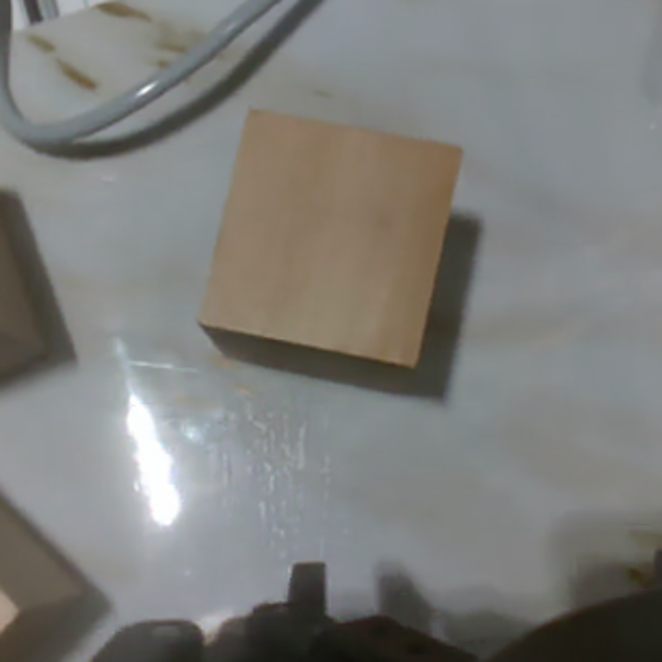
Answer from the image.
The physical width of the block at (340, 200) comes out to 0.056 meters.
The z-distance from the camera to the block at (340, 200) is 0.255 meters.
